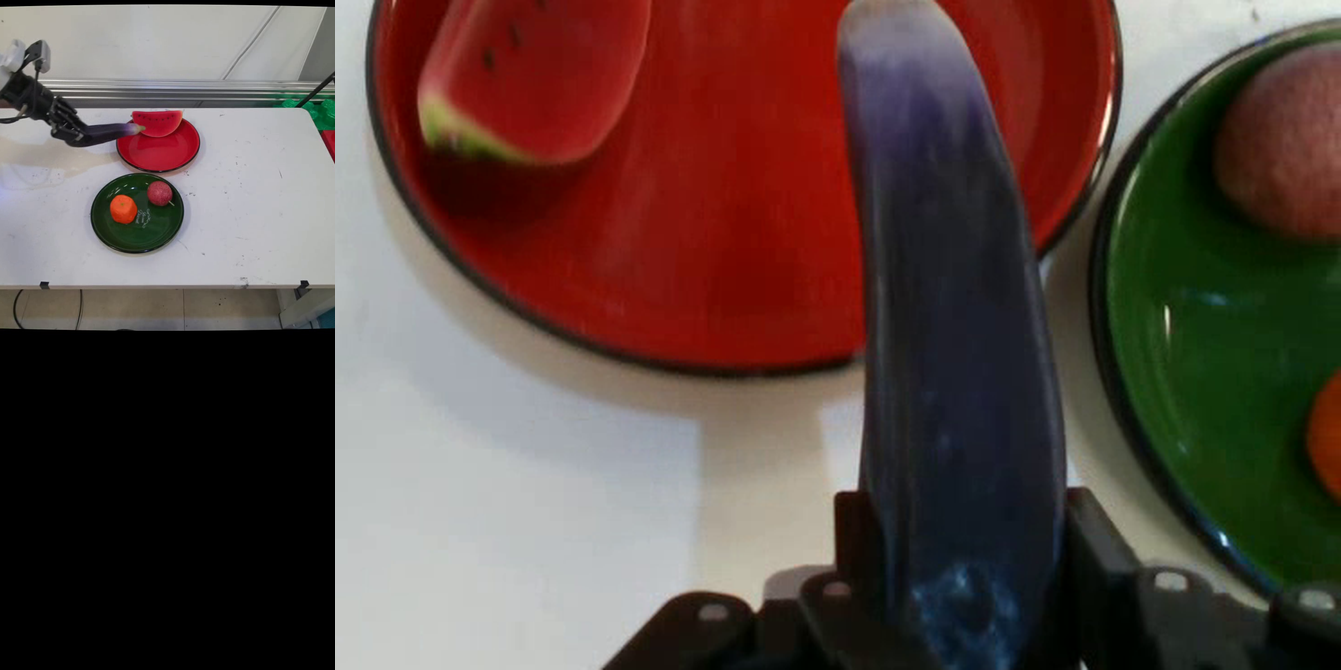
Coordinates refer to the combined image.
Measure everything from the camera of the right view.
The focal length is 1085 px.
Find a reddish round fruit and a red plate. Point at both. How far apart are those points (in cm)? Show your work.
Reddish round fruit: at (1284, 141), depth ≈ 32.9 cm
Red plate: at (731, 255), depth ≈ 36.0 cm
Gap in the image plane ≈ 16.9 cm
Depth gap = 36.0 - 32.9 = 3.1 cm
Distance = sqrt(gap in the image plane^2 + depth gap^2) = sqrt(16.9^2 + 3.1^2) = 17.2 cm
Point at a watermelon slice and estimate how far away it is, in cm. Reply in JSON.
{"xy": [543, 40], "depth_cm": 32.4}
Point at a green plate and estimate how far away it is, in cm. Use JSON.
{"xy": [1180, 329], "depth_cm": 35.2}
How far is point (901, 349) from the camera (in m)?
0.165
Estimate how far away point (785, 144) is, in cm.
37.5
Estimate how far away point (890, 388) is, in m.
0.165
